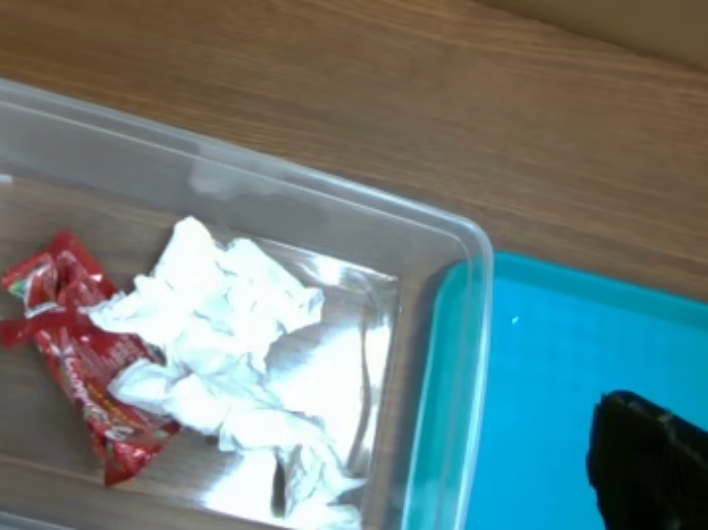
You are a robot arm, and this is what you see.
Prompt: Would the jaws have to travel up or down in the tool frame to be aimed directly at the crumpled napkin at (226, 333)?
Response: Down.

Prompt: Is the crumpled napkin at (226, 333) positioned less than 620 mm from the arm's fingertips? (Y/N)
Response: Y.

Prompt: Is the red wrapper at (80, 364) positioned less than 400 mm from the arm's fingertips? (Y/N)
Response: Y.

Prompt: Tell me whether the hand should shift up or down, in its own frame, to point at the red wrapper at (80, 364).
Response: Down.

